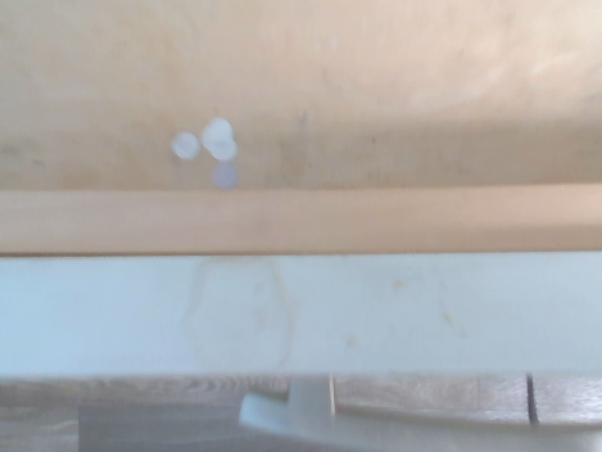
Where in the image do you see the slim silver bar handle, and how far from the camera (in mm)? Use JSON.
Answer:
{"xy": [488, 437], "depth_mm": 168}

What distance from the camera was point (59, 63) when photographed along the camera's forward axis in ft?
0.776

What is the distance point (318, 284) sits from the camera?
0.128 meters

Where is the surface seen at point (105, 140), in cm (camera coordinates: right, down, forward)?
(-5.8, -2.5, 23.5)

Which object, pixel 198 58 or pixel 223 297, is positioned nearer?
pixel 223 297

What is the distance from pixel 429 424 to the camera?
0.170 meters

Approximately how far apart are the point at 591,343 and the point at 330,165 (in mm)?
116

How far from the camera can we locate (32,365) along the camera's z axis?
124mm

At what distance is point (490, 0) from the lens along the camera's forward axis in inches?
9.00

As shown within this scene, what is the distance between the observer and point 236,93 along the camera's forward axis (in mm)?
233

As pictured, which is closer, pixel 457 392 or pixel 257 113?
pixel 257 113

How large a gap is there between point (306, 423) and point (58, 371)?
0.066 metres

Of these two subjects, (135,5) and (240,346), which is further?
(135,5)

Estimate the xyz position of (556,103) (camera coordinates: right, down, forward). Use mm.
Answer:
(74, -35, 226)

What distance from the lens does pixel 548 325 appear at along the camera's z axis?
0.128 metres

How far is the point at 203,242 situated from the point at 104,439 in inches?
34.02

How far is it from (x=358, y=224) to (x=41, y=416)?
895mm

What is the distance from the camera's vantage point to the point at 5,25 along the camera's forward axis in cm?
23.8
